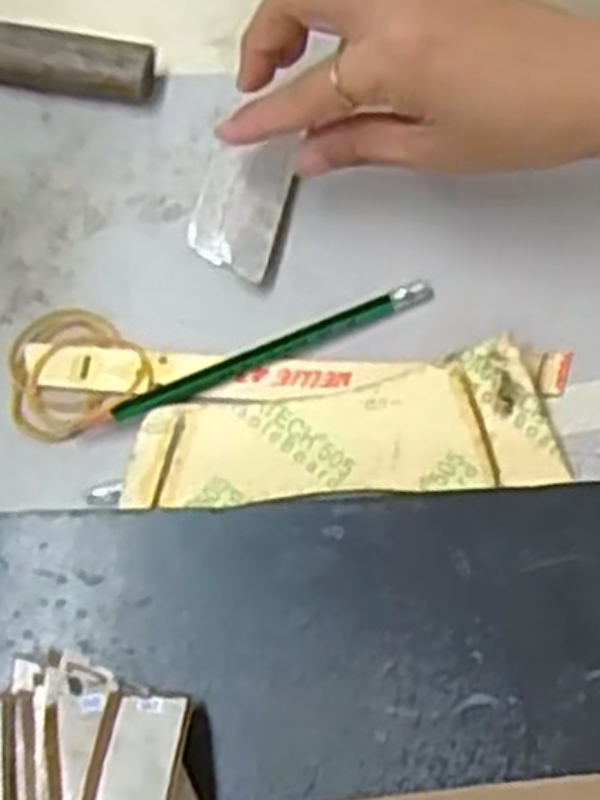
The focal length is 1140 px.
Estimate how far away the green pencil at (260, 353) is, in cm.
43.6
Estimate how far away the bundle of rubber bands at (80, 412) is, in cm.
43.9
